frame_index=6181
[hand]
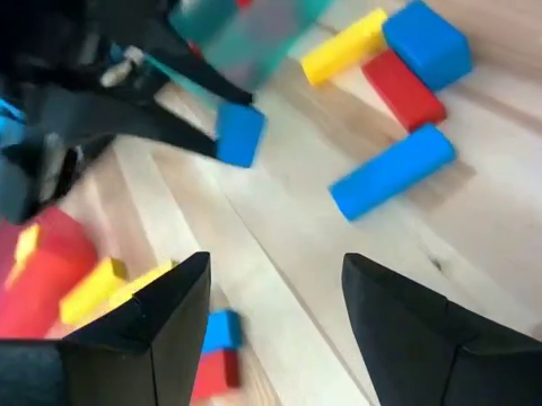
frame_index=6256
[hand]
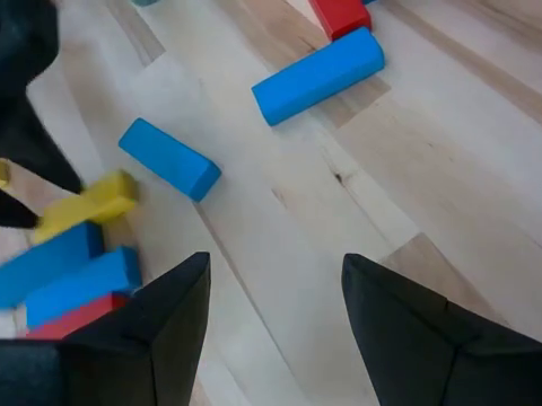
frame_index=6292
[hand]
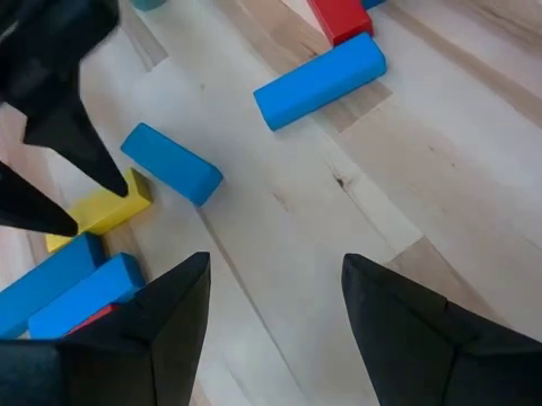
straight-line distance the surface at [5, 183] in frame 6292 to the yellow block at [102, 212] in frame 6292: 6 cm
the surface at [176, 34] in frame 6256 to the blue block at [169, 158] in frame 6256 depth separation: 6 cm
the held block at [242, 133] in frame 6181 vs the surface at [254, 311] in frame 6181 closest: the held block at [242, 133] in frame 6181
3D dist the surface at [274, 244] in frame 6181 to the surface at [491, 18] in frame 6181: 22 cm
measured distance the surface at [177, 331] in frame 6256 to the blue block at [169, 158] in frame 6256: 17 cm
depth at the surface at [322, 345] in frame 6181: 22 cm
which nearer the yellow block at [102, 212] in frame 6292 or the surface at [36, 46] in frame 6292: the surface at [36, 46] in frame 6292
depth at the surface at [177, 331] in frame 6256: 7 cm
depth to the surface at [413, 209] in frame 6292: 19 cm
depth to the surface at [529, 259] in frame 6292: 16 cm
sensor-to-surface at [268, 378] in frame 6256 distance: 17 cm
